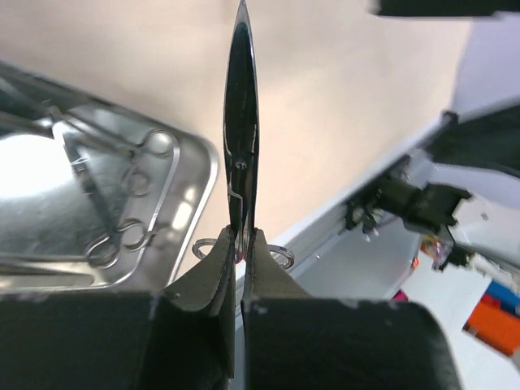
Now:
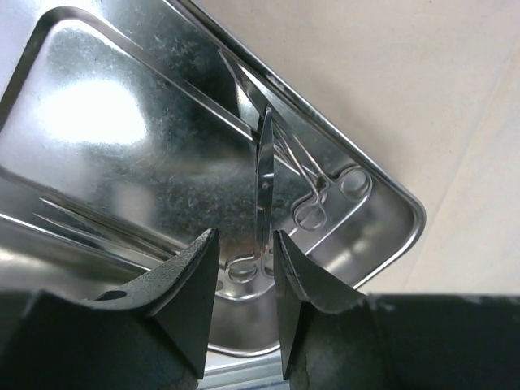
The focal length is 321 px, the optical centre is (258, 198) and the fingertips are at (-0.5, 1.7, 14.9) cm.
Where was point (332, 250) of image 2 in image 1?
[172, 204]
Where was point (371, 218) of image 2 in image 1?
[187, 165]
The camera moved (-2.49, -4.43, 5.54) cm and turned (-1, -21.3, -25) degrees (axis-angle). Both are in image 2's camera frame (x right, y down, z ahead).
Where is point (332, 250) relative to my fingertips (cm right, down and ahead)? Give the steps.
In image 1: (172, 204)
Lens distortion: small
Without the rotation = (172, 204) rotated by (1, 21.3, 25) degrees = (296, 188)
Disparity in y = 188 - 250 = -62 px
Pixels from centre = 188 - 198 = -10 px
Depth = (focal length × move down - pixels from centre × move ahead) / disparity = (321 × (-4.43) - (-10) × 5.54) / (-62) = (-1422.03 - (-55.4)) / (-62) = -1366.63 / (-62) = 22.0 cm
Right of the camera = (x - centre x) × depth / focal length = (332 - 258) × 22.0 / 321 = 5.1 cm
Down from the camera = (y - centre y) × depth / focal length = (250 - 198) × 22.0 / 321 = 3.6 cm
From the fingertips = (right, down, depth) - fingertips = (5.1, 3.6, 22.0) - (-0.5, 1.7, 14.9) = (5.6, 1.9, 7.1) cm
Between the fingers? no
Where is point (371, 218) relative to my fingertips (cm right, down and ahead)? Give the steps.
In image 1: (187, 165)
Lens distortion: small
Without the rotation = (187, 165) rotated by (1, 21.3, 25) degrees = (326, 159)
Disparity in y = 159 - 218 = -59 px
Pixels from centre = 159 - 198 = -39 px
Depth = (focal length × move down - pixels from centre × move ahead) / disparity = (321 × (-4.43) - (-39) × 5.54) / (-59) = (-1422.03 - (-216.06)) / (-59) = -1205.97 / (-59) = 20.4 cm
Right of the camera = (x - centre x) × depth / focal length = (371 - 258) × 20.4 / 321 = 7.2 cm
Down from the camera = (y - centre y) × depth / focal length = (218 - 198) × 20.4 / 321 = 1.3 cm
From the fingertips = (right, down, depth) - fingertips = (7.2, 1.3, 20.4) - (-0.5, 1.7, 14.9) = (7.7, -0.4, 5.5) cm
Between the fingers? no
